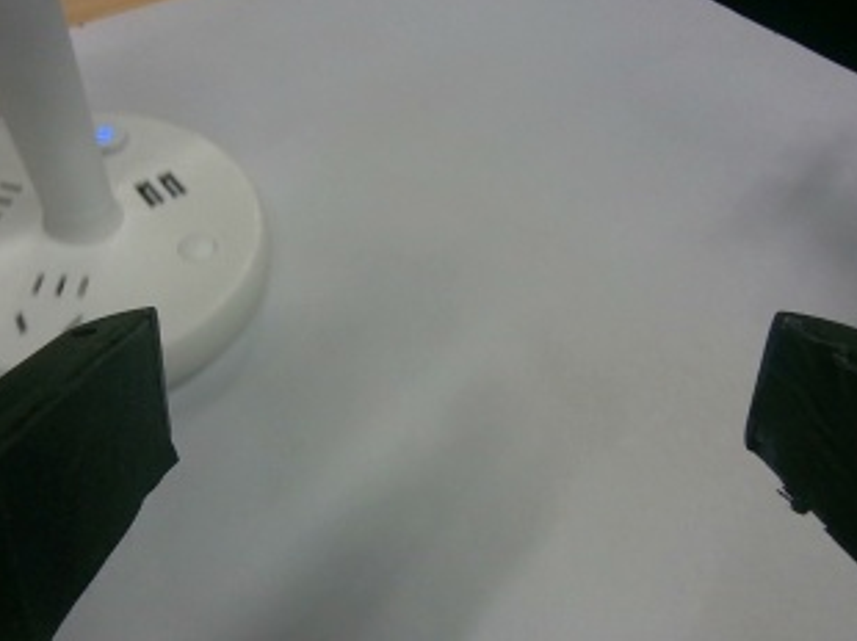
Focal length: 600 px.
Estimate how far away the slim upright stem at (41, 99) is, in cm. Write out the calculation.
Actual size ≈ 2.3 cm
Edge pixels: (0, 118), (80, 82)
Size in the image = √((80 − 0)² + (118 − 82)²) = 88 px
Distance = focal length × actual size ÷ size in the image = 600 × 2.3 ÷ 88 = 15.7 cm
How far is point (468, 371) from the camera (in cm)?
22.5
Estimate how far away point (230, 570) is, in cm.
17.2
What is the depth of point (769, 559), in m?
0.20
